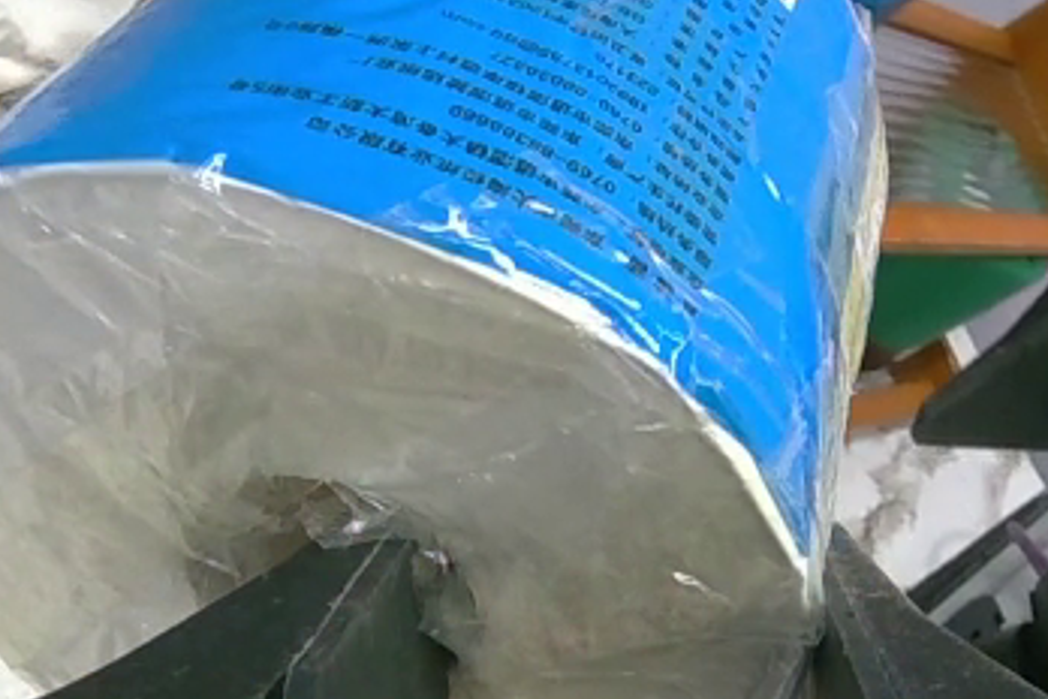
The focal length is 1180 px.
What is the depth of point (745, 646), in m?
0.118
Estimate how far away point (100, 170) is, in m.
0.096
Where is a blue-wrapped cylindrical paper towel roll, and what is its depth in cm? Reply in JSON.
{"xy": [453, 218], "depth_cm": 9.8}
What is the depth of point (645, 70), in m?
0.125
